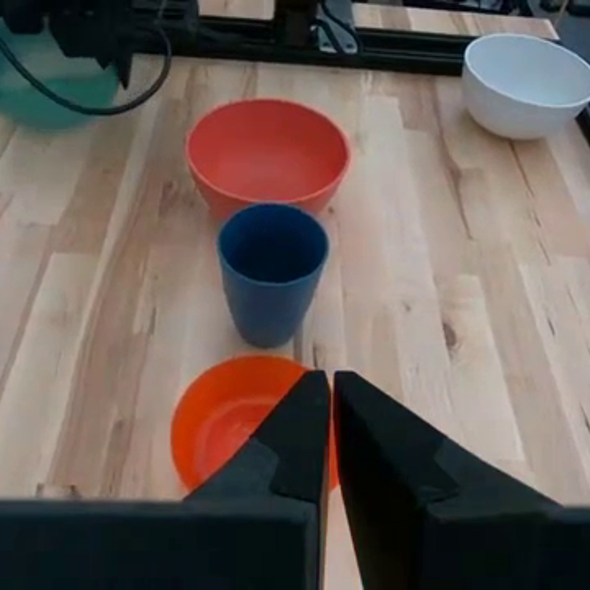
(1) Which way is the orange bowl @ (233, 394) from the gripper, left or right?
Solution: left
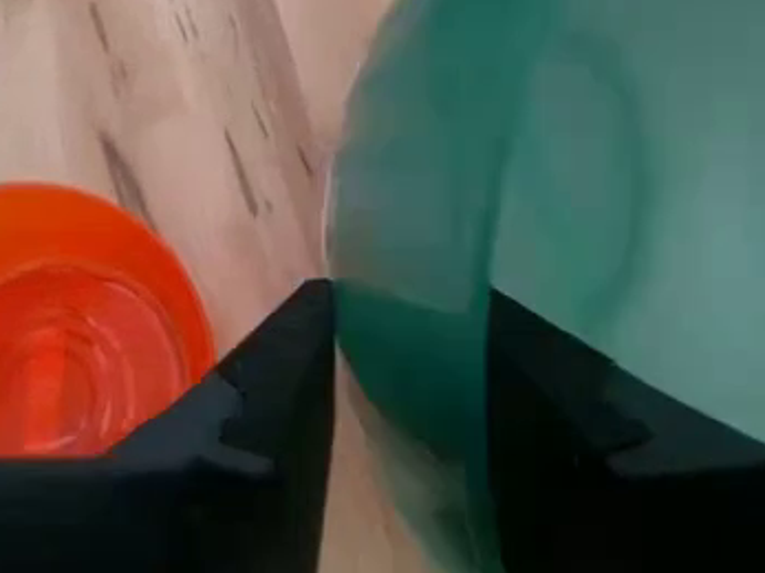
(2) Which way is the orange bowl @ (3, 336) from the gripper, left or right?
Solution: left
